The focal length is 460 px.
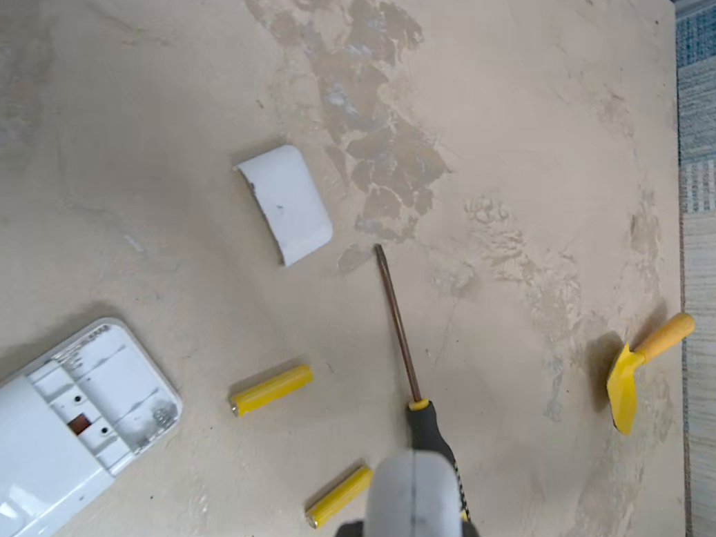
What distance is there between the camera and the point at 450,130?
0.34 metres

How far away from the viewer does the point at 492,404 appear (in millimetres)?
351

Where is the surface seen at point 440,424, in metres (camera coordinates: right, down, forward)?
(0.059, 0.103, 0.320)

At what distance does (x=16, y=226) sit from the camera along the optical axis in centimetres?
19.7

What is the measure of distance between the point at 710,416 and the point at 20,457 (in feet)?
2.43

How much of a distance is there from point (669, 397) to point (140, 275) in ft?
2.02

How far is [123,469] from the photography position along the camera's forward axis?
0.701ft

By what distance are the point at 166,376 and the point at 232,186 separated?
9.2cm

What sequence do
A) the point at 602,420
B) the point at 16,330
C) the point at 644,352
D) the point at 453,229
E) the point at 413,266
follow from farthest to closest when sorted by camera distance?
the point at 644,352, the point at 602,420, the point at 453,229, the point at 413,266, the point at 16,330

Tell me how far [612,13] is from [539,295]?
0.33m

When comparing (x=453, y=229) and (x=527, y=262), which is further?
(x=527, y=262)

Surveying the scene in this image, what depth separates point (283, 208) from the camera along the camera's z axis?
247 mm

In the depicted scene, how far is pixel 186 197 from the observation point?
0.23m

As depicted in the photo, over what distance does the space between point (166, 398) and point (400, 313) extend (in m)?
0.14

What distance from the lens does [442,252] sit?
32.8 cm

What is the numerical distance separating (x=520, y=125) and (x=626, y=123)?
20.8 centimetres

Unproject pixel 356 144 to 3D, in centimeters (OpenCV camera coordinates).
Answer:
(0.1, -7.1, 29.0)

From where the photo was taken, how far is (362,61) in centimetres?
29.5

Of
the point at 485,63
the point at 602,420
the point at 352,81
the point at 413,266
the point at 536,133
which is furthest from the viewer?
the point at 602,420

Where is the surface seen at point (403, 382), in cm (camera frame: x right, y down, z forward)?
(3.1, 7.1, 30.3)

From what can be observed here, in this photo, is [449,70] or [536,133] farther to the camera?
[536,133]

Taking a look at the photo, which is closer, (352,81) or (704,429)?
(352,81)

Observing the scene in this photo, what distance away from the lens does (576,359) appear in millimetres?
426
